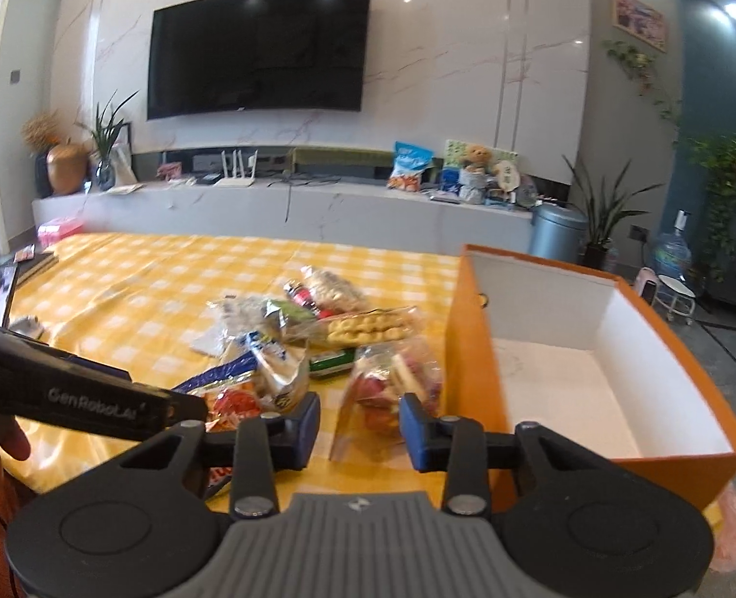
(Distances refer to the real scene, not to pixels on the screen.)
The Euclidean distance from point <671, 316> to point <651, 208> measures 0.71 m.
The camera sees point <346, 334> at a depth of 0.35 m.
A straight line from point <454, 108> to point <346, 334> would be 1.68 m long.
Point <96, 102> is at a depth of 1.58 m.
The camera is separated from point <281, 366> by 0.27 m.
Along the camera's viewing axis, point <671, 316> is 1.47 m out.
